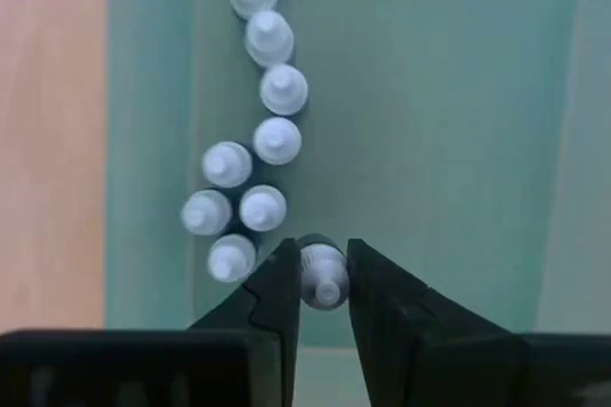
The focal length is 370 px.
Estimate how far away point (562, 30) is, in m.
0.16
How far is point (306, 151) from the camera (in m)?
0.17
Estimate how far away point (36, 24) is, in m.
0.17
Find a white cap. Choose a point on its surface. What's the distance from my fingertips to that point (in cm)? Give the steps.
Where the fingertips would meet: pixel (318, 268), depth ≈ 10.9 cm
White cap: pixel (319, 252), depth ≈ 10.0 cm
Ahead = object depth - fingertip depth = 10.0 - 10.9 = -0.9 cm
Right of the fingertips ≈ -0.1 cm
Down from the fingertips ≈ -0.6 cm
Distance = √(ahead² + right² + down²) = √((-0.9)² + (-0.1)² + (-0.6)²) = 1.1 cm
